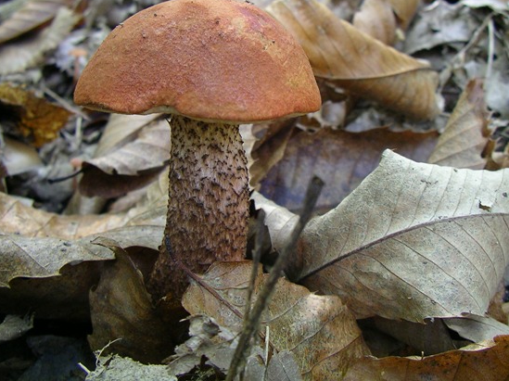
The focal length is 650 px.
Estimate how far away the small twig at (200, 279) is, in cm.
21.4
